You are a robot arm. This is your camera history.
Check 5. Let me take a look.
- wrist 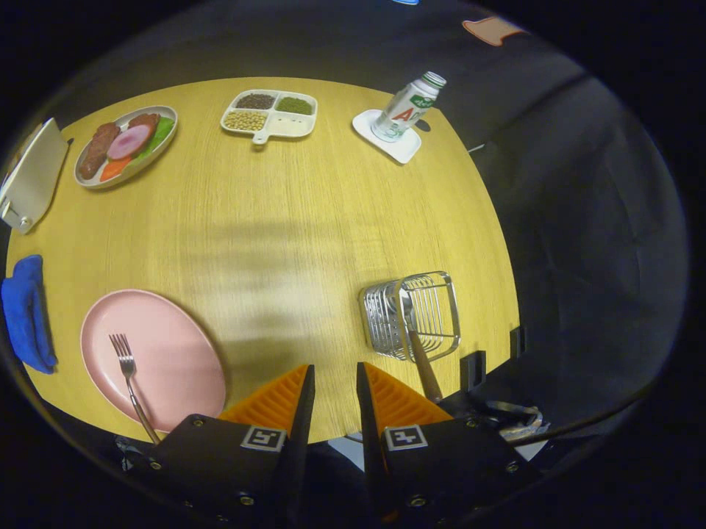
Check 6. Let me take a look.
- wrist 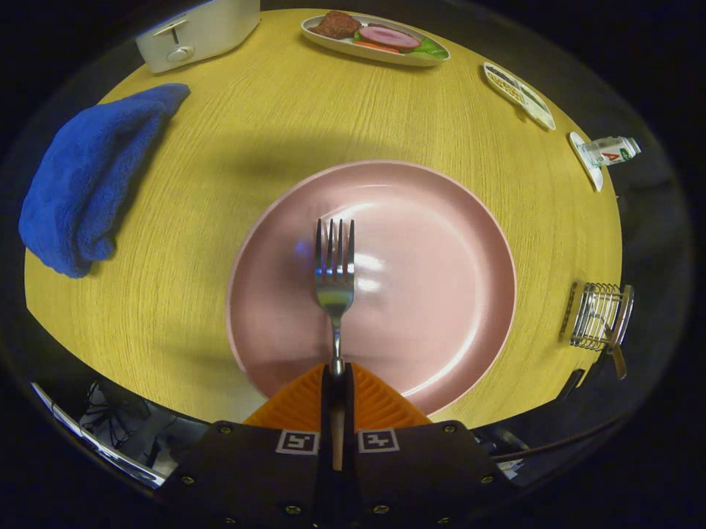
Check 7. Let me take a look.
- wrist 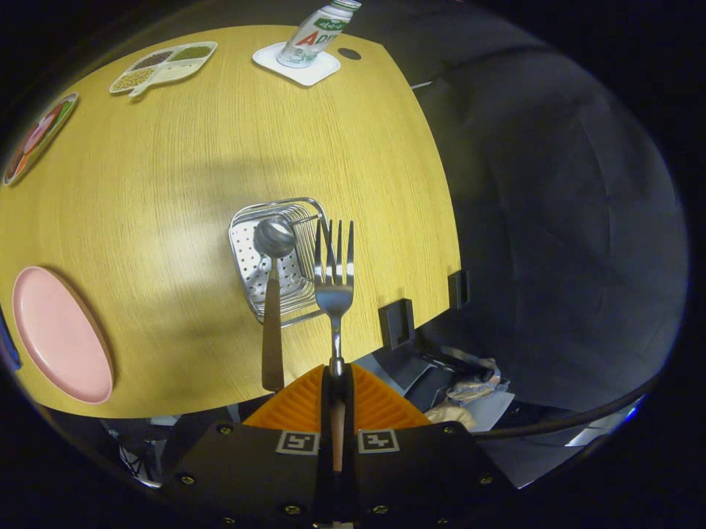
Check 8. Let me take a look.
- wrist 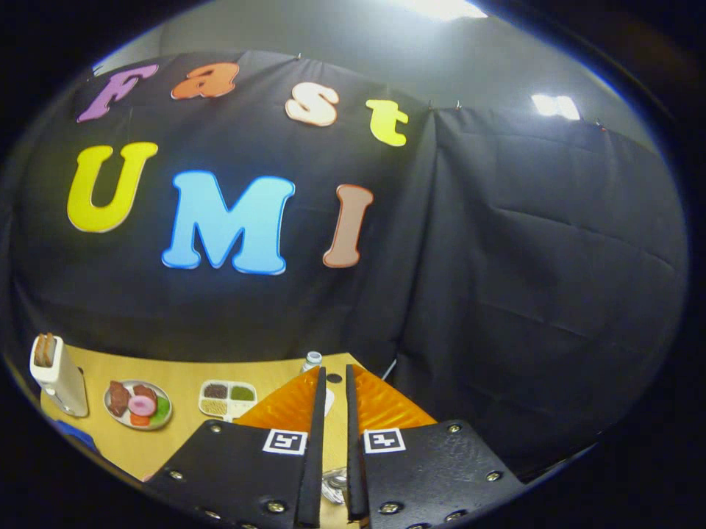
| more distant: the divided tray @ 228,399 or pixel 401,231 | Pixel 401,231. |
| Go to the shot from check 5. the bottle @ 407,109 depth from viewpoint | 32.7 centimetres. |
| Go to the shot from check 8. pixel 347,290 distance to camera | 88.5 centimetres. |
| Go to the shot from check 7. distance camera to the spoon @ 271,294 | 18.3 centimetres. |
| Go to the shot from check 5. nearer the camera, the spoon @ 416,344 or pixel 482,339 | The spoon @ 416,344. |
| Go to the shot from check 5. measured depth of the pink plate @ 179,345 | 20.6 centimetres. |
